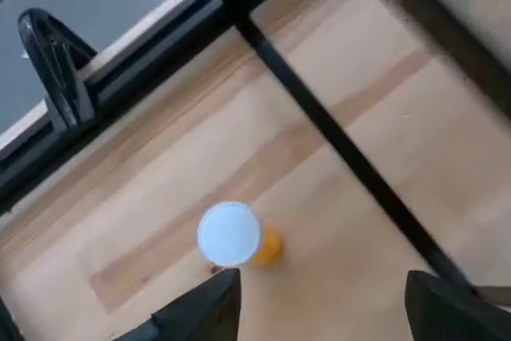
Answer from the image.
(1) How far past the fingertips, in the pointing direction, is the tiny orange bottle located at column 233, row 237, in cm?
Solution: Approximately 5 cm
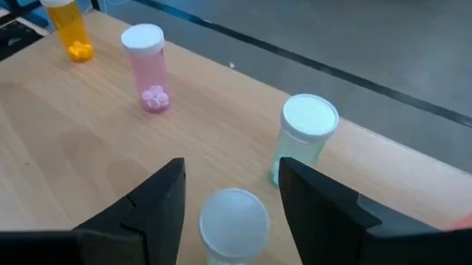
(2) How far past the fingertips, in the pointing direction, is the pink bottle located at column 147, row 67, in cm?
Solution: Approximately 10 cm
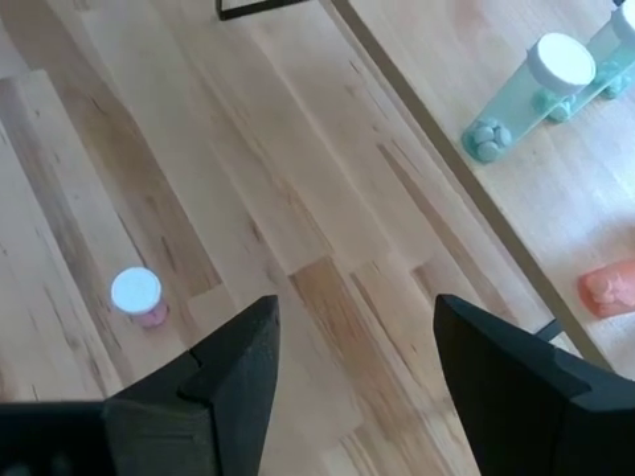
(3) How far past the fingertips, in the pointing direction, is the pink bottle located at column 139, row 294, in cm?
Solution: Approximately 12 cm
